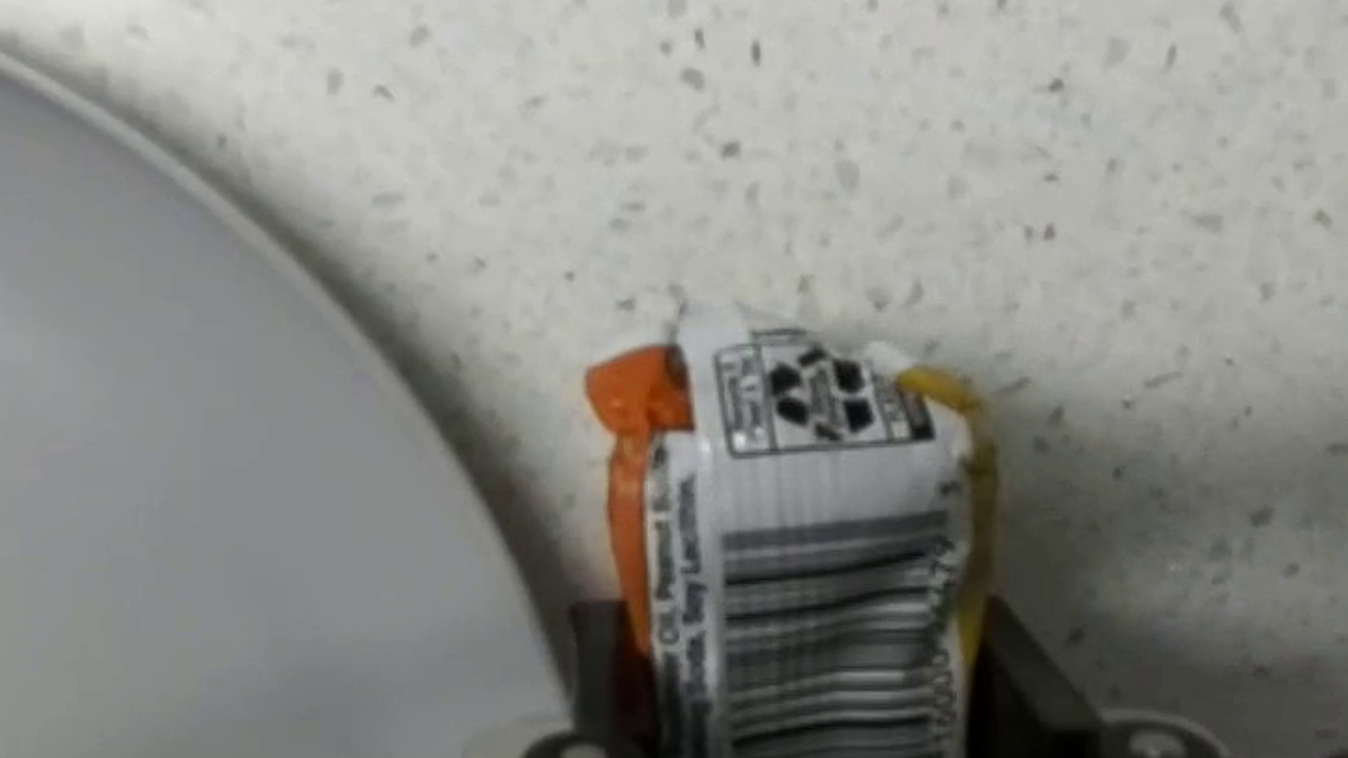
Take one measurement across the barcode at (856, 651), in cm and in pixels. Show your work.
Real size ≈ 2.4 cm
Edge pixels: (725, 659), (946, 647)
Size in the image = √((946 − 725)² + (659 − 647)²) = 221 px
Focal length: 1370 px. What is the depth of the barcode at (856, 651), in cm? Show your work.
Distance from the camera = focal length × real size / size in the image = 1370 × 2.4 / 221 = 14.9 cm
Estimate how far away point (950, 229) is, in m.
0.175
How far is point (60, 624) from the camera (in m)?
0.196
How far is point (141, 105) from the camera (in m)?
0.180
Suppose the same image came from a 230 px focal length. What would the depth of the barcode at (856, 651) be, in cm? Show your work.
Distance from the camera = focal length × real size / size in the image = 230 × 2.4 / 221 = 2.5 cm
